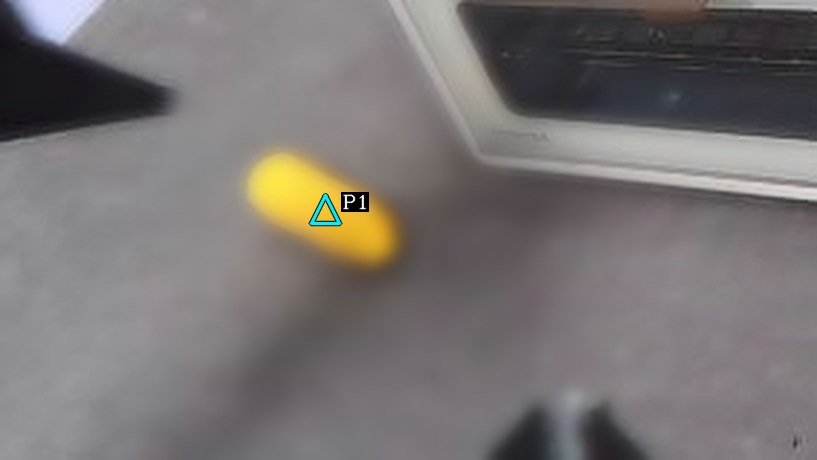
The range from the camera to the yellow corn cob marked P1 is 80.3 cm.
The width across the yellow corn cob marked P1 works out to 4.5 cm.
